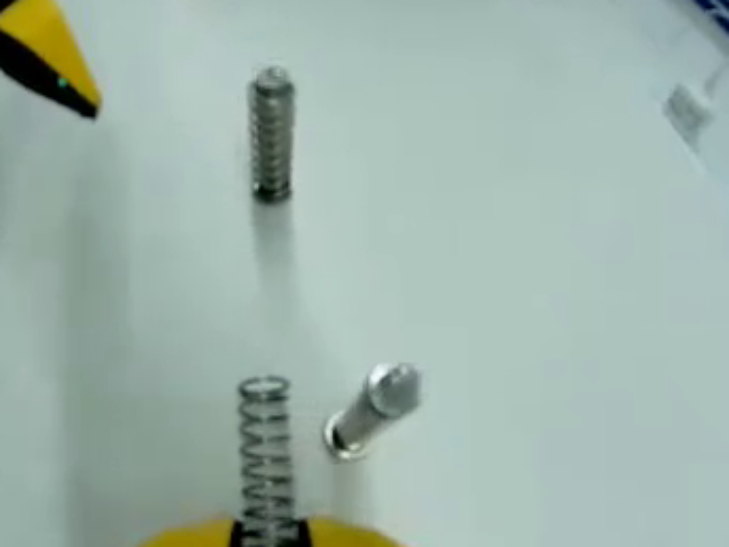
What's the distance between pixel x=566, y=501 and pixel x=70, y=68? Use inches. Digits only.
8.3
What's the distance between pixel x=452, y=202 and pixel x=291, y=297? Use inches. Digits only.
3.3
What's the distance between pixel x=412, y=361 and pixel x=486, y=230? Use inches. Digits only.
2.8
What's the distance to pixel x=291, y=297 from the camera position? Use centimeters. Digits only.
15.5
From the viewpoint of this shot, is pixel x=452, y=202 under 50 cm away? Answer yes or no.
yes
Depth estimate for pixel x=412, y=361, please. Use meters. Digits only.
0.152
